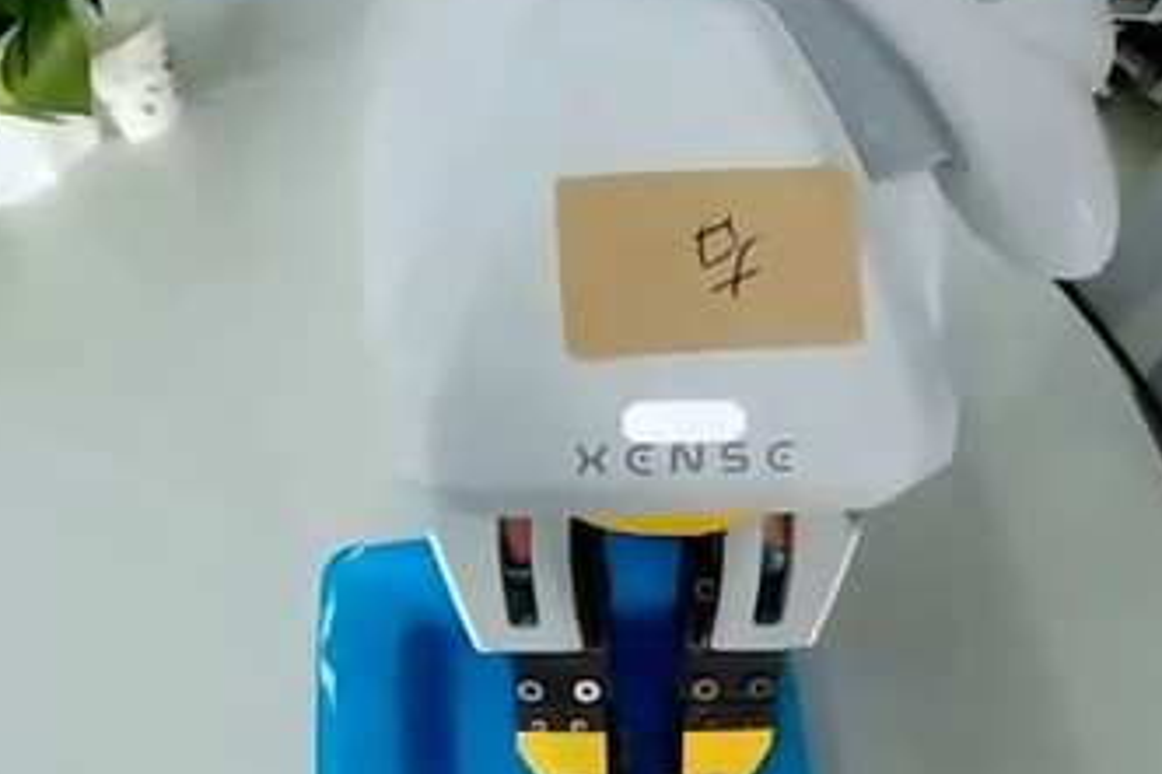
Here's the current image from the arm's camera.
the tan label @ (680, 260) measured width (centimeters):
1.4
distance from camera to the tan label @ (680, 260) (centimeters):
5.7
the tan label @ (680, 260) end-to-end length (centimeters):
2.4
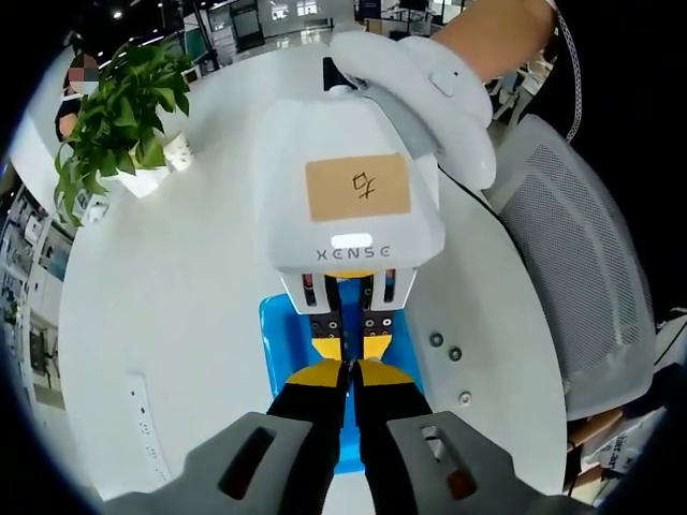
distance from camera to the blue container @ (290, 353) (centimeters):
21.0
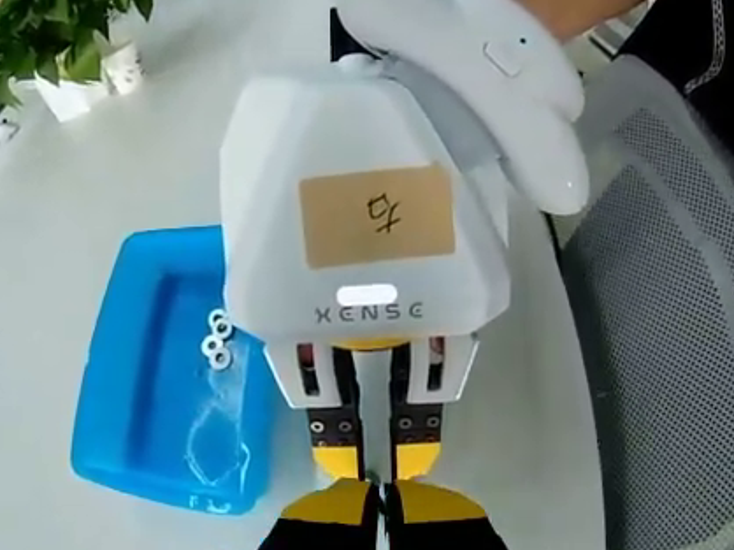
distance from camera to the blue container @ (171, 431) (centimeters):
20.9
